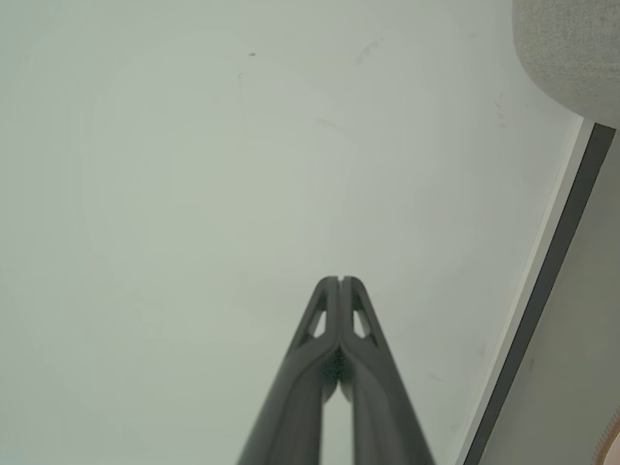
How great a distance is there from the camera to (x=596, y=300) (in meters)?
0.600

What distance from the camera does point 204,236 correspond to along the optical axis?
2.260 ft

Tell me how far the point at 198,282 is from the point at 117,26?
16.32 inches

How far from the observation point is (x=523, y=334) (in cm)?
76.1

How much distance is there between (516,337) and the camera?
2.499 feet

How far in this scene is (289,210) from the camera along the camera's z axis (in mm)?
666

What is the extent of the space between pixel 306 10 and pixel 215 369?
27.01 inches

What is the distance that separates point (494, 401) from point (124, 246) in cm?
86.6

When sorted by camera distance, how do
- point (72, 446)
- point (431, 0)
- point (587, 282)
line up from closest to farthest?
1. point (431, 0)
2. point (587, 282)
3. point (72, 446)

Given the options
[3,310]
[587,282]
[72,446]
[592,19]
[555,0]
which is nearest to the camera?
[592,19]

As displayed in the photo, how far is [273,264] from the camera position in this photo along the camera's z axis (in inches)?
27.89

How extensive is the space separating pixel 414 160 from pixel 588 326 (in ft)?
1.402

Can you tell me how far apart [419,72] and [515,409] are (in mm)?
746

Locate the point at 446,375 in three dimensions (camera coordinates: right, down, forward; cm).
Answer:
(31.0, 32.4, 81.9)

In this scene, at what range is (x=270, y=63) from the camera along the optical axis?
0.574 meters

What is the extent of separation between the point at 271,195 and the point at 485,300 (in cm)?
47.3

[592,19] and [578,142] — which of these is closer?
[592,19]

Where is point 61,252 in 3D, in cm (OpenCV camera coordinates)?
(-43.9, 3.6, 70.4)

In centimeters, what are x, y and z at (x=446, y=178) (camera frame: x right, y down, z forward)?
(23.2, -9.2, 63.6)

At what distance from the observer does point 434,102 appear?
1.929 ft

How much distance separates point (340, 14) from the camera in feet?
1.791

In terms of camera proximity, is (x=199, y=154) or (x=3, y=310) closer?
(x=199, y=154)

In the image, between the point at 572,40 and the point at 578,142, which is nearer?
the point at 572,40
